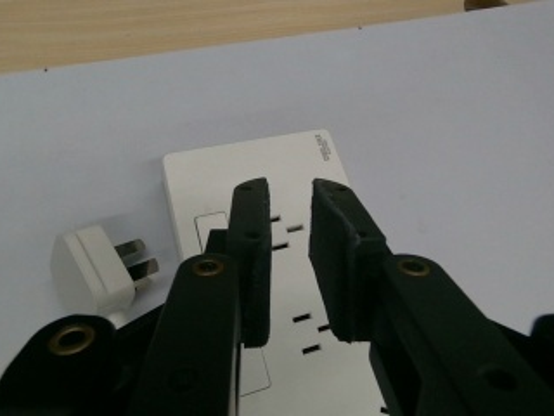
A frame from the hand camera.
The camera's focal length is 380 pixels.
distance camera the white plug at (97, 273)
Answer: Its depth is about 14 cm.
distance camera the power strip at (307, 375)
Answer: Its depth is about 15 cm.
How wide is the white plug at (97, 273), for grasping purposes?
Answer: 4 cm or so.
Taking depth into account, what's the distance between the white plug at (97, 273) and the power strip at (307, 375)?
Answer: They're about 9 cm apart.
